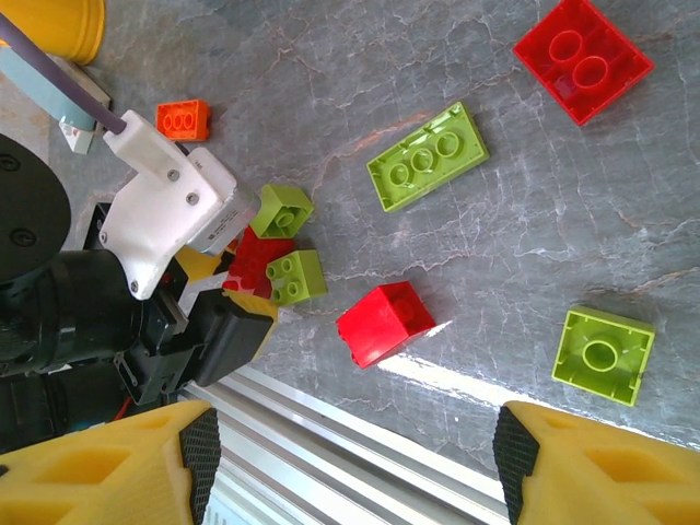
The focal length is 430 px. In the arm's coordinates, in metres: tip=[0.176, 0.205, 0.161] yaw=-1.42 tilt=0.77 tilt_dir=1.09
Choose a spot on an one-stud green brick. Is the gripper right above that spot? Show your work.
One-stud green brick: at (605, 353)
Spot straight below the gripper: (541, 323)
Offset right in the image: about 0.029 m
Offset up in the image: about -0.007 m
Image right, in the arm's axes = (cos(yaw), sin(yaw)) = (cos(-1.42), sin(-1.42)) = (0.150, -0.989)
Image up, in the arm's axes = (-sin(yaw), cos(yaw)) = (0.989, 0.150)
Move = offset right * image right + offset up * image up = 0.029 * (0.150, -0.989) + (-0.007) * (0.989, 0.150) = (-0.003, -0.030) m
New position = tip + move = (0.176, 0.205) + (-0.003, -0.030) = (0.173, 0.175) m
Length of the move = sqrt((-0.003)^2 + (-0.030)^2) = 0.030 m
Lined up (within 0.02 m)? 0.030 >= 0.02, so no
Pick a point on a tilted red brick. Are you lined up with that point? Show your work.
Tilted red brick: at (383, 321)
Spot straight below the gripper: (541, 323)
Offset right in the image: about -0.071 m
Offset up in the image: about -0.001 m
Image right, in the arm's axes = (cos(yaw), sin(yaw)) = (cos(-1.42), sin(-1.42)) = (0.150, -0.989)
Image up, in the arm's axes = (-sin(yaw), cos(yaw)) = (0.989, 0.150)
Move = offset right * image right + offset up * image up = -0.071 * (0.150, -0.989) + (-0.001) * (0.989, 0.150) = (-0.012, 0.070) m
New position = tip + move = (0.176, 0.205) + (-0.012, 0.070) = (0.164, 0.275) m
Length of the move = sqrt((-0.012)^2 + 0.070^2) = 0.071 m
Lined up (within 0.02 m)? 0.071 >= 0.02, so no
